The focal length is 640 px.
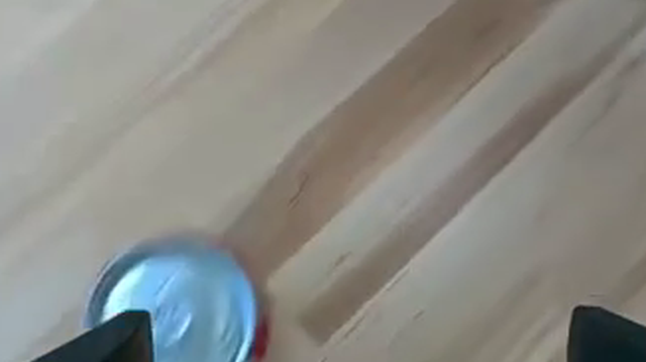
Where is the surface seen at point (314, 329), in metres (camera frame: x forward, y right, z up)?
(0.327, -0.005, -0.077)

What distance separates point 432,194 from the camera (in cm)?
35.2

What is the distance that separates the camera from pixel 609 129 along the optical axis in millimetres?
373

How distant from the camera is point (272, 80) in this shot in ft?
1.18

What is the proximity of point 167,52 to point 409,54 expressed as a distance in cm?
13.6

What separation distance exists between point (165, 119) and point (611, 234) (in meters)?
0.25

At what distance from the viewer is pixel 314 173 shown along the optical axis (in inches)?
13.74

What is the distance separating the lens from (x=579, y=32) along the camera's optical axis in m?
0.39

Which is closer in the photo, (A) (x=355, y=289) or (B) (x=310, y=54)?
(A) (x=355, y=289)

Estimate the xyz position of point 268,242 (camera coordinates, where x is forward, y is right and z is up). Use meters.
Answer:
(0.337, -0.029, -0.033)

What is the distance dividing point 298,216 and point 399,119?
0.08 m

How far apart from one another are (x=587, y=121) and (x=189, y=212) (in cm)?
23.0

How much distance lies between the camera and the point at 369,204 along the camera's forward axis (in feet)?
1.14

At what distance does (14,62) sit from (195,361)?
0.23 metres

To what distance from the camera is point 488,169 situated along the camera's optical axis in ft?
1.18

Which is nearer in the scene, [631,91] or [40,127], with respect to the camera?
[40,127]

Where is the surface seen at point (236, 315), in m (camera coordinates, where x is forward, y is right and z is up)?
(0.211, -0.029, -0.045)

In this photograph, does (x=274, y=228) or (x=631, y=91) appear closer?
(x=274, y=228)

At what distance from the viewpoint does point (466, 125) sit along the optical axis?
1.197ft

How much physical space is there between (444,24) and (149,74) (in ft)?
0.56

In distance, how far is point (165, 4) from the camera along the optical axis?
0.37 meters
